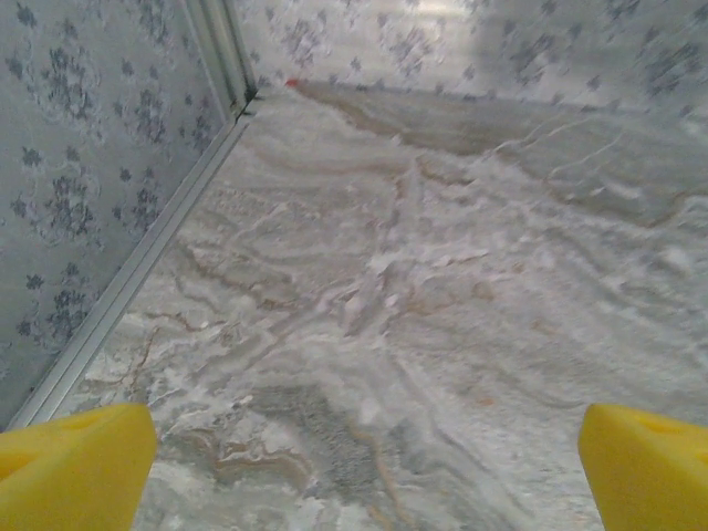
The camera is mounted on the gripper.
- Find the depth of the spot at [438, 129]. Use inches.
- Approximately 16 inches.
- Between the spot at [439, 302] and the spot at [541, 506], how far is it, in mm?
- Best guess: 125 millimetres.
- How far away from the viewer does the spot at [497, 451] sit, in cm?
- It's about 23 centimetres away.
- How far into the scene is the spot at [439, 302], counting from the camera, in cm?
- Roughly 29 centimetres from the viewpoint.
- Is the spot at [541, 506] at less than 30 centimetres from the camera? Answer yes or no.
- Yes
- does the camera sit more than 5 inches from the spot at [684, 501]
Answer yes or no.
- No
